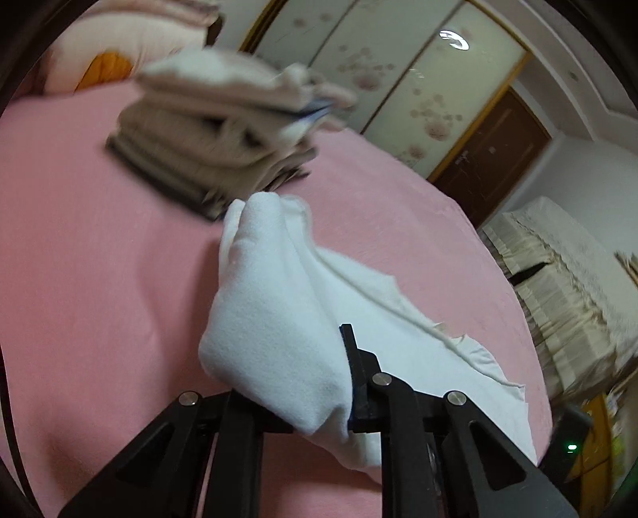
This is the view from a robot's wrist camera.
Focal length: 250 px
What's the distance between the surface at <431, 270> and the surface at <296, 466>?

0.407 meters

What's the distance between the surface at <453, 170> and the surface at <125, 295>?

3.029 meters

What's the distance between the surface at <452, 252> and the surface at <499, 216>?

1.637 meters

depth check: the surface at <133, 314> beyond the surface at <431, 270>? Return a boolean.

false

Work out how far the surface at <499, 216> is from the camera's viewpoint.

1.649 meters

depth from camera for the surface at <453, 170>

2.363 meters

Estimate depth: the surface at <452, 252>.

0.592 meters

